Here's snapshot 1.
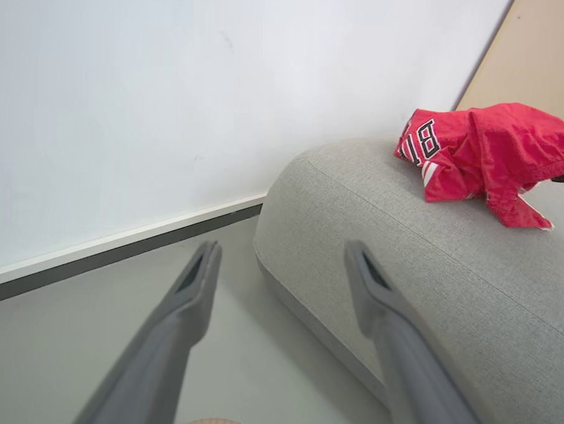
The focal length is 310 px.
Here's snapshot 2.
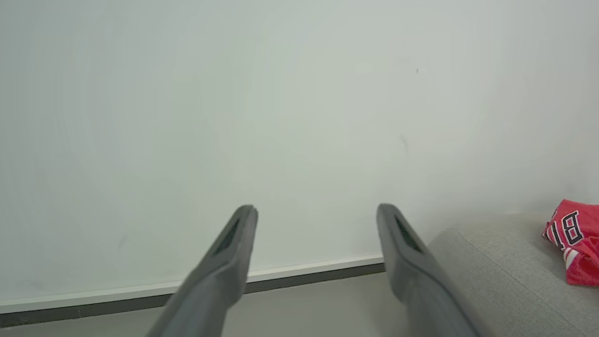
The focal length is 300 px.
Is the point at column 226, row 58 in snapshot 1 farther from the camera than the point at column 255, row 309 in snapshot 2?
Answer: Nope
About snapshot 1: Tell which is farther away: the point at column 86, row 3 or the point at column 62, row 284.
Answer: The point at column 62, row 284
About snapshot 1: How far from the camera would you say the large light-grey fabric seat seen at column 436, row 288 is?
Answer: Roughly 376mm
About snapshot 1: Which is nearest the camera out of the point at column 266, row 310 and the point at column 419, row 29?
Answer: The point at column 266, row 310
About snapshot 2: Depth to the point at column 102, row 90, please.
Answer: Roughly 498mm
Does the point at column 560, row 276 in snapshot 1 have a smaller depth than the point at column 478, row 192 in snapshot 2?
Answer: Yep
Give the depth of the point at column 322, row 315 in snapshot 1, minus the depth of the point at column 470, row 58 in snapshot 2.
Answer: -196mm
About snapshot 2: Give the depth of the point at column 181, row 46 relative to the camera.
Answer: Roughly 510mm
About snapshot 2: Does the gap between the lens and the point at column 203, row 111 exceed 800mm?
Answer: Nope
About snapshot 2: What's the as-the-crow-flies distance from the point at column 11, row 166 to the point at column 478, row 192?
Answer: Roughly 1128mm
